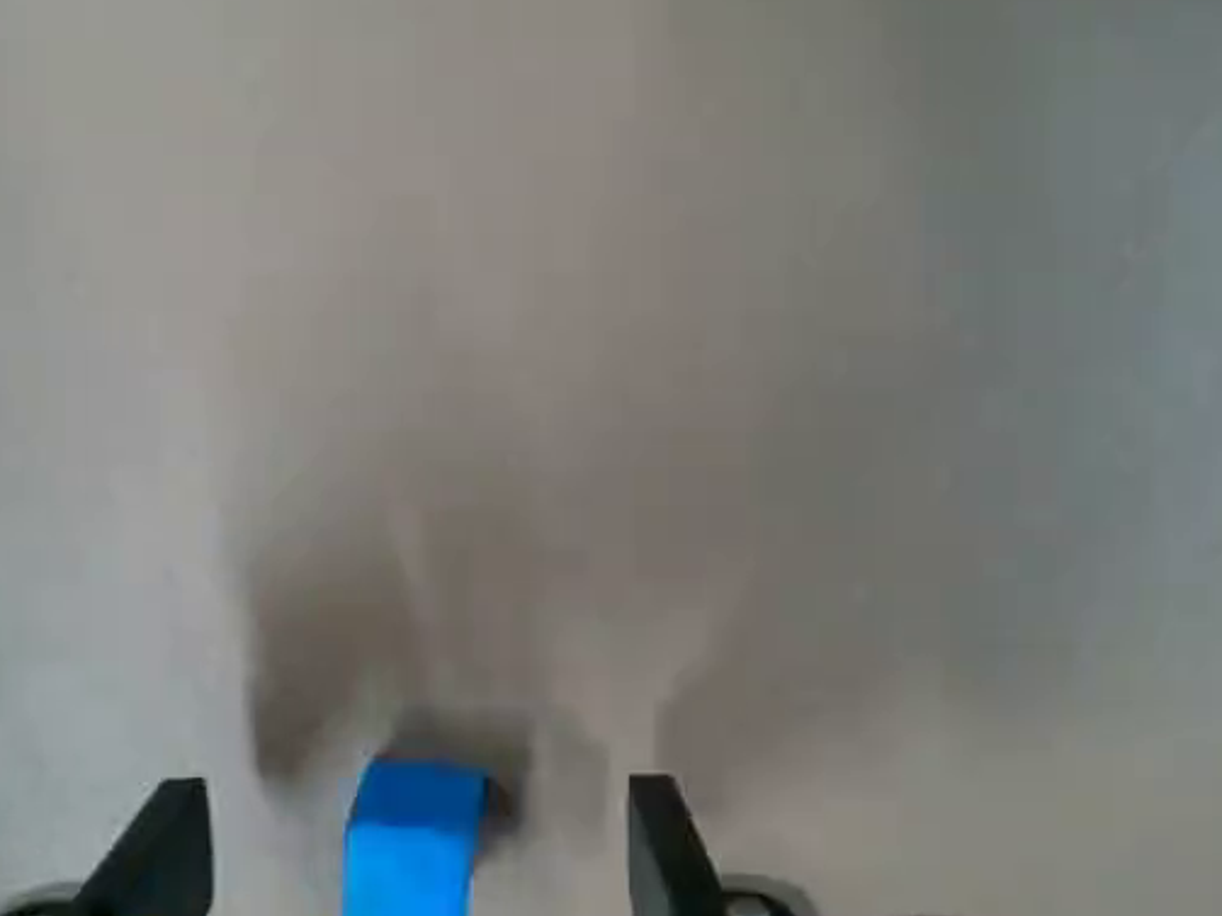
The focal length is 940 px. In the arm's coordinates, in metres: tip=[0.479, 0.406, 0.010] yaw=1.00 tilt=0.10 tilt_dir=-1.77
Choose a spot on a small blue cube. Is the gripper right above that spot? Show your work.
Small blue cube: pixel (414, 851)
Spot straight below the gripper: (425, 800)
Offset right in the picture ≈ 0.002 m
Offset up in the picture ≈ 0.002 m
Picture right, in the arm's axes = (cos(yaw), sin(yaw)) = (cos(1.00), sin(1.00)) = (0.540, 0.841)
Picture up, in the arm's axes = (-sin(yaw), cos(yaw)) = (-0.841, 0.540)
Move = offset right × picture right + offset up × picture up = 0.002 × (0.540, 0.841) + 0.002 × (-0.841, 0.540) = (-0.001, 0.003) m
Goal = tip + move = (0.479, 0.406) + (-0.001, 0.003) = (0.478, 0.409) m
Distance to move = √((-0.001)² + 0.003²) = 0.003 m
Lined up (within 0.02 m)? 0.003 < 0.02, so yes
